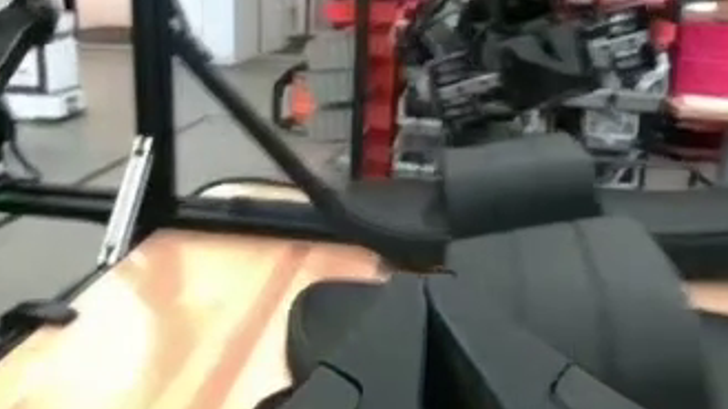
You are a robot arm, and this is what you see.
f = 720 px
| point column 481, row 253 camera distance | 0.246 m |
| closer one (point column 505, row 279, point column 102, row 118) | Point column 505, row 279 |
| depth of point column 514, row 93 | 0.568 m |
